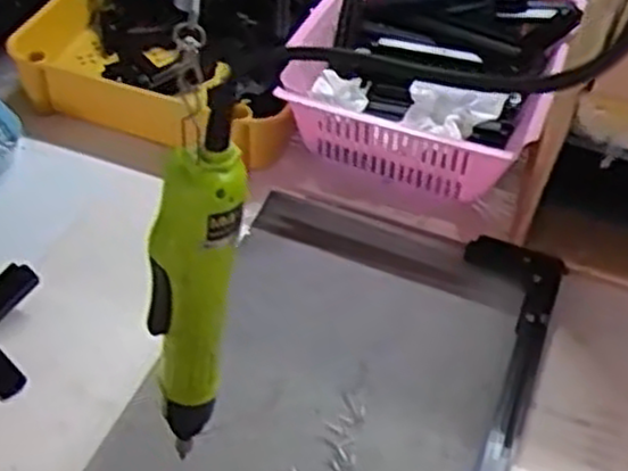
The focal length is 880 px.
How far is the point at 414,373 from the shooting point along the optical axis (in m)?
0.628

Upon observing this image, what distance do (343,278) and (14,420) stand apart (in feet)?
0.847

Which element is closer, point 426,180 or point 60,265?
point 60,265

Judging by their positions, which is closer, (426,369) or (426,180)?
(426,369)

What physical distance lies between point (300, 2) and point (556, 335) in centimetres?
43.4

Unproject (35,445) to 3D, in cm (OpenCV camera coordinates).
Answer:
(-18.2, 13.7, 56.7)

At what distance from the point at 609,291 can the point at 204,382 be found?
377 mm

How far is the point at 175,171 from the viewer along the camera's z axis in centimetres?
37.7

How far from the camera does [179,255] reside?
39.7cm

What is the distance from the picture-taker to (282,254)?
696 mm

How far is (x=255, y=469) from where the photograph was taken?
57.6 cm

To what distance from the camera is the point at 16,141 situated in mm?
763

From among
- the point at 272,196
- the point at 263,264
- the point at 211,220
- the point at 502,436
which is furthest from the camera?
the point at 272,196

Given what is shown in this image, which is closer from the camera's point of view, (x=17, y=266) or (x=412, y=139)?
(x=17, y=266)

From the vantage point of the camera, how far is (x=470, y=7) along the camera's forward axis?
831 millimetres

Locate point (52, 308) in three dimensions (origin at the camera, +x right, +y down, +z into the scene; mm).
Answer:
(-193, 55, 641)

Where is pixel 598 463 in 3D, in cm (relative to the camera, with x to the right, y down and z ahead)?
(18.8, 15.1, 60.4)

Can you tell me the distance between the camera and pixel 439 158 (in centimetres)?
70.9

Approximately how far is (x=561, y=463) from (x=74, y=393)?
0.329 meters

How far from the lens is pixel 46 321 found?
63.5 cm

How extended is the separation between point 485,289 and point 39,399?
342mm

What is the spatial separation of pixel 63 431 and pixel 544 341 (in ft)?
1.145

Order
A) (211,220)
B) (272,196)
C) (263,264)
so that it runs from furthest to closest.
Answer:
(272,196) → (263,264) → (211,220)
